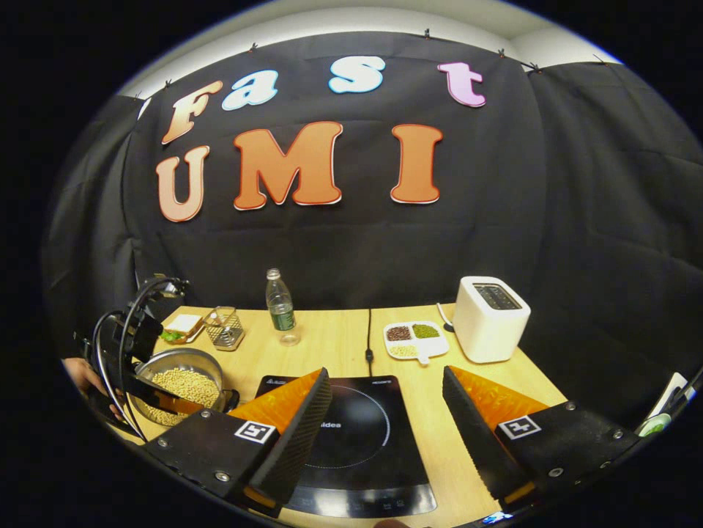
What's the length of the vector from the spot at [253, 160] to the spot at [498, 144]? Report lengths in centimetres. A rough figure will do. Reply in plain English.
A straight line from the spot at [253, 160] to the spot at [498, 144] would be 75 cm long.

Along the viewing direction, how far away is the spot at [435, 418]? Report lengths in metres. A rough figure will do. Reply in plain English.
The spot at [435, 418] sits 0.32 m from the camera.

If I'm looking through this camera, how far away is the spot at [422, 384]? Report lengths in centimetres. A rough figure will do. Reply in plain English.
The spot at [422, 384] lies at roughly 42 cm from the camera.

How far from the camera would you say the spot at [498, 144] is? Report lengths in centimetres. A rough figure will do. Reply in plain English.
Measured from the camera, the spot at [498, 144] is 55 cm away.

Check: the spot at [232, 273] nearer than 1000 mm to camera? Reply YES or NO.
YES.

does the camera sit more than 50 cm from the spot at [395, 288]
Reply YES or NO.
YES.

